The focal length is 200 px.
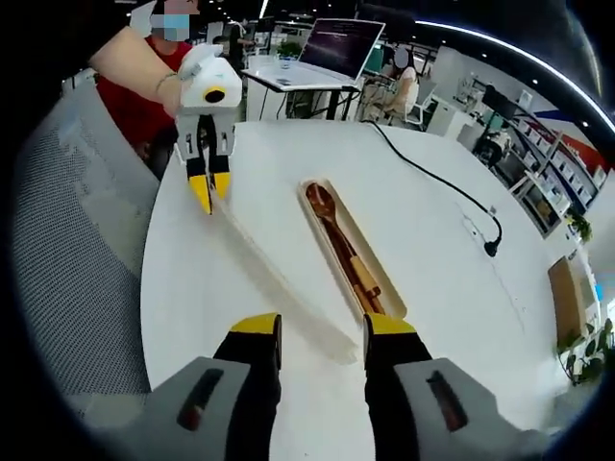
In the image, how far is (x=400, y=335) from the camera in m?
0.080

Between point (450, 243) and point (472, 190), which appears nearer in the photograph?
point (450, 243)

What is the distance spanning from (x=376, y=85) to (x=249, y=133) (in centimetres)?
212.9

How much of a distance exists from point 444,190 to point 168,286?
1.868 feet

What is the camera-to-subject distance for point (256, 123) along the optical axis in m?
0.486

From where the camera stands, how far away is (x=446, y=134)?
279.0 centimetres

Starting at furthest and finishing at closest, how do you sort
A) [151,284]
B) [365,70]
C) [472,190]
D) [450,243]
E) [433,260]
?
[365,70]
[472,190]
[450,243]
[433,260]
[151,284]

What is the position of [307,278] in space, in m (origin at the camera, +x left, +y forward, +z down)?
(0.011, 0.232, 0.061)

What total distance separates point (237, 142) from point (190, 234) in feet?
0.859

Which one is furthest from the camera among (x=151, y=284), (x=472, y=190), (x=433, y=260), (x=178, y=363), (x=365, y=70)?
(x=365, y=70)

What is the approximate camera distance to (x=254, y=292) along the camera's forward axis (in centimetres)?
21.0

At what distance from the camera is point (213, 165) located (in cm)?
21.5

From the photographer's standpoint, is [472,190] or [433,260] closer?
[433,260]

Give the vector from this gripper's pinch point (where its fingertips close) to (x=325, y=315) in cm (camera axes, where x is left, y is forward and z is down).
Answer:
(0.3, 7.8, 4.2)

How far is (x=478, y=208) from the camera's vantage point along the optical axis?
0.418 metres

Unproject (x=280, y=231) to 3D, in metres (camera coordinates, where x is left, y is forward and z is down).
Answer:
(0.050, 0.269, 0.008)

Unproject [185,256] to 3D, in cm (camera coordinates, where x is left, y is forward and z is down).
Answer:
(16.8, 21.9, 4.0)

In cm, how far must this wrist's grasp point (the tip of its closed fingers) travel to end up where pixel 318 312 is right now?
8.9

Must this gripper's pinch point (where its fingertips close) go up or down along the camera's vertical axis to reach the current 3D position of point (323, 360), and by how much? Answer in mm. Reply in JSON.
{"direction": "down", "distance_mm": 81}

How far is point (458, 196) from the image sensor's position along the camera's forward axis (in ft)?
1.408

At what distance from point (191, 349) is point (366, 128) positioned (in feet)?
2.230

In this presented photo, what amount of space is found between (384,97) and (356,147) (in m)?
2.019

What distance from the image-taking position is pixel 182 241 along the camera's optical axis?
0.231 m

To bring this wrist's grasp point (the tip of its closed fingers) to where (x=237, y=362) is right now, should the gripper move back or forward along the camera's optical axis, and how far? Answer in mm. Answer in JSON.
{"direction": "back", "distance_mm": 66}

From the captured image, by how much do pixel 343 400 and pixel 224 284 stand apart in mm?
181

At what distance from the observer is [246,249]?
243 millimetres
